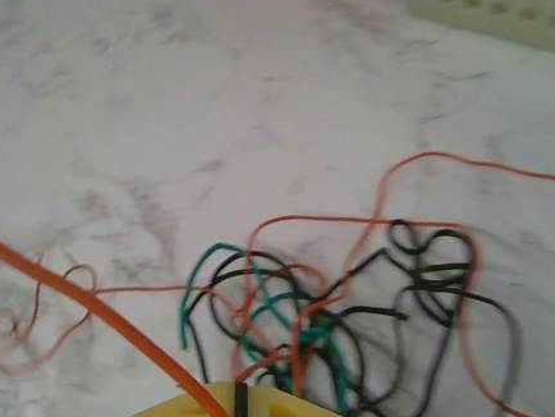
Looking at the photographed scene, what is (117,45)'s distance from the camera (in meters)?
0.402

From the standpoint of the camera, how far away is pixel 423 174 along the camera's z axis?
25.3 cm

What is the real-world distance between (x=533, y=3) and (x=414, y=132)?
7.9cm

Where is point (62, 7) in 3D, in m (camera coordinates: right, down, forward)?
(-0.206, -0.193, 0.468)

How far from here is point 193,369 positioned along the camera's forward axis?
233 millimetres

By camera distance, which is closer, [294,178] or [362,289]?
[362,289]

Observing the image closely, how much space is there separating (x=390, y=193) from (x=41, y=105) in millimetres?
289

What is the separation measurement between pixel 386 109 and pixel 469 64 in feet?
0.164

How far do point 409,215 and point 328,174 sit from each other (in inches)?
1.95

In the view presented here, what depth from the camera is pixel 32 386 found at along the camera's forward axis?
0.828 feet

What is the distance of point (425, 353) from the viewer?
0.682 ft

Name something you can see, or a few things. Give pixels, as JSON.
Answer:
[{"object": "orange cable", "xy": [17, 259]}]

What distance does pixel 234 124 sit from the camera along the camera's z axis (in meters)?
0.311

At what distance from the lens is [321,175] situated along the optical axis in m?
0.271

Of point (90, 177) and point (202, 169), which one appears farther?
point (90, 177)

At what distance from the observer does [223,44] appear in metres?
0.358

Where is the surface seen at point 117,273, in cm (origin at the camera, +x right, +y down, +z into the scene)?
(-9.0, 3.6, 27.6)

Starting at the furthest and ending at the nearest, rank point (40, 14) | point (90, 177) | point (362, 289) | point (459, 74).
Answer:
point (40, 14) > point (90, 177) > point (459, 74) > point (362, 289)
